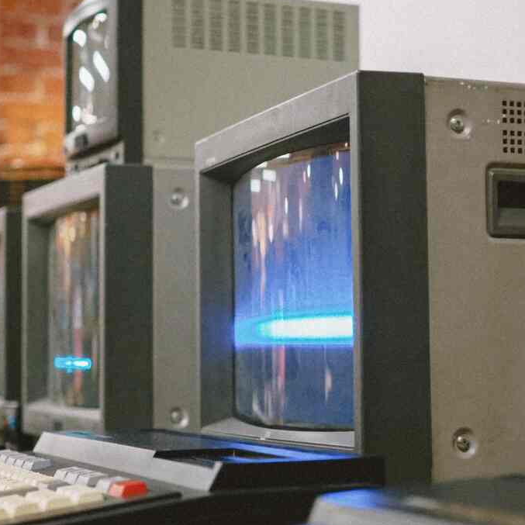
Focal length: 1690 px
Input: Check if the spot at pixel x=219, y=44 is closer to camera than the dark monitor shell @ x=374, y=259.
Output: no
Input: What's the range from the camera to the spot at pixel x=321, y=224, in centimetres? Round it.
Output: 143
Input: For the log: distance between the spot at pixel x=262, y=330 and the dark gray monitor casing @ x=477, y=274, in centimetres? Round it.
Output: 25
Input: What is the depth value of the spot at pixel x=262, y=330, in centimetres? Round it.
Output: 152
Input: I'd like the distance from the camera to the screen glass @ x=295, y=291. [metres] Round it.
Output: 1.47
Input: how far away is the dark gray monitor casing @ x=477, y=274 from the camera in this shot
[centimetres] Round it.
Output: 136
